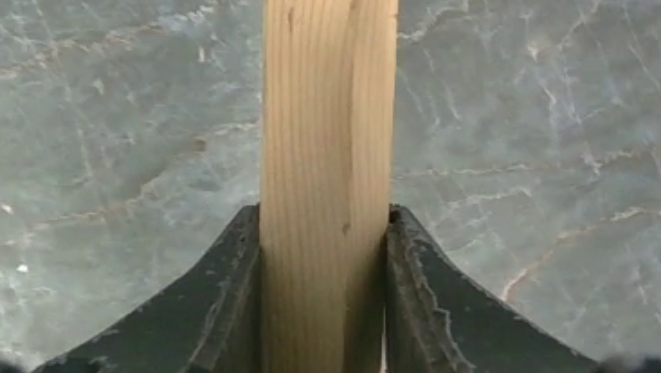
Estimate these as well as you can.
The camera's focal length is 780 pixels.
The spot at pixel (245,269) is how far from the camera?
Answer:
Around 11.0 centimeters.
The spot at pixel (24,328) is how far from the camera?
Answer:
Around 30.4 centimeters.
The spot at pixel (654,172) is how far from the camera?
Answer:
Around 33.8 centimeters.
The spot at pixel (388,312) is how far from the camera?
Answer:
Around 12.5 centimeters.
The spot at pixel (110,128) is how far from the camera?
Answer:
Around 29.2 centimeters.
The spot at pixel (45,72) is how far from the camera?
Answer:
Around 28.3 centimeters.
